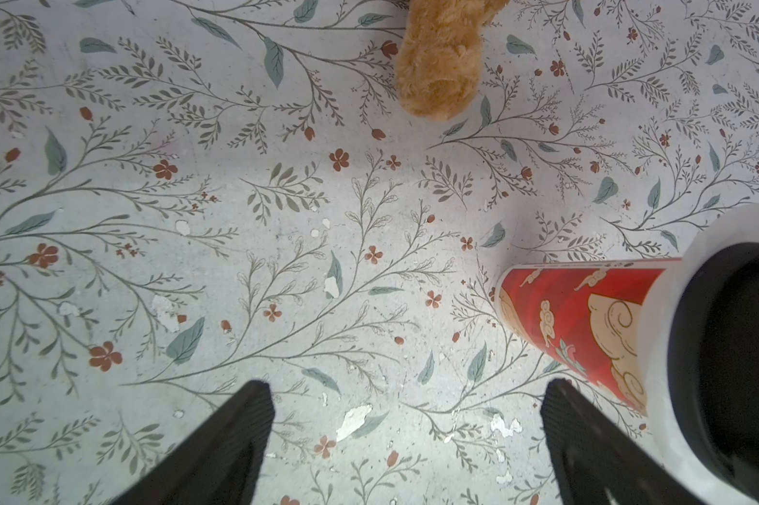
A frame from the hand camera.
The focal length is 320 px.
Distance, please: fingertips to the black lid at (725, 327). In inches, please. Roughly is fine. My estimate: 4 inches.
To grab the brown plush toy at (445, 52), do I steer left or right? I'd say right.
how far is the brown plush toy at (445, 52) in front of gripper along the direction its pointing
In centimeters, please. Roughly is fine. The brown plush toy at (445, 52) is 18 centimeters ahead.
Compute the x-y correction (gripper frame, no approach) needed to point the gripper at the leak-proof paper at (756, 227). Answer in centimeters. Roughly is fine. The sideways and vertical offset from the gripper's axis to the leak-proof paper at (756, 227) is 13 centimeters to the right and 3 centimeters up.
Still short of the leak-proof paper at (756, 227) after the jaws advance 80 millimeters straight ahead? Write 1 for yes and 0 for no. 0
